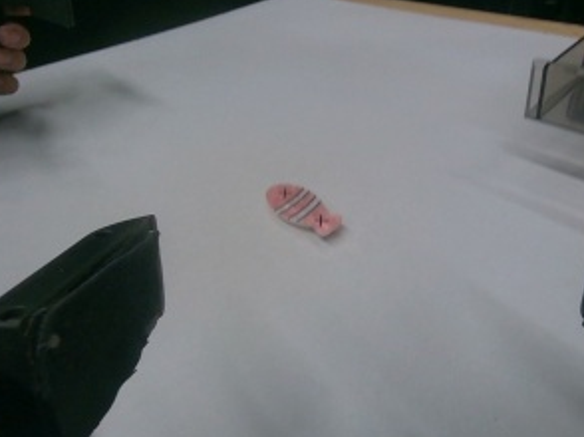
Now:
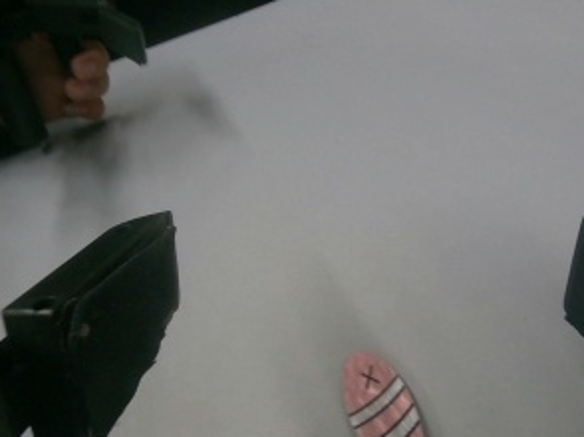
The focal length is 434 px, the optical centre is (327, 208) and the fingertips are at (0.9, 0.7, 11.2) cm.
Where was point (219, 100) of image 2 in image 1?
[136, 86]
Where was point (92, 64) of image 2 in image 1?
[16, 35]
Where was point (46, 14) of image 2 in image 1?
out of view
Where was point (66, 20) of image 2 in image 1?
out of view
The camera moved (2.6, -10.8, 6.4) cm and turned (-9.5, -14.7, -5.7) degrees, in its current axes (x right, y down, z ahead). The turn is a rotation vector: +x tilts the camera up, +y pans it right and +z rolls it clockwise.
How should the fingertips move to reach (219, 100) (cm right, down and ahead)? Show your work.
Match in image 1: (136, 86)
Lens distortion: small
Without the rotation = (136, 86) rotated by (9.5, 14.7, 5.7) degrees = (266, 3)
Parallax in y = 3 − 100 = -97 px
Pixels from centre = 3 − 208 = -205 px
Depth = (focal length × move down − pixels from centre × move ahead) ÷ parallax = (434 × (-10.8) − (-205) × 6.4) ÷ (-97) = (-4687.2 − (-1312)) ÷ (-97) = -3375.2 ÷ (-97) = 34.8 cm
Right of the camera = (x − centre x) × depth ÷ focal length = (219 − 327) × 34.8 ÷ 434 = -8.7 cm
Down from the camera = (y − centre y) × depth ÷ focal length = (100 − 208) × 34.8 ÷ 434 = -8.7 cm
Offset = (right, down, depth) − fingertips = (-8.7, -8.7, 34.8) − (0.9, 0.7, 11.2) = (-9.6, -9.4, 23.6) cm
Between the fingers? no
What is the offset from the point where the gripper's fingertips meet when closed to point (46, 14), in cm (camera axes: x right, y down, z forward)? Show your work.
Match in image 1: out of view, so can't triangulate
Estimated depth ≈ 26.2 cm
Right of the camera ≈ -17.1 cm
Down from the camera ≈ -11.8 cm
Offset = (right, down, depth) − fingertips = (-17.1, -11.8, 26.2) − (0.9, 0.7, 11.2) = (-18.0, -12.5, 15.0) cm
Between the fingers? no
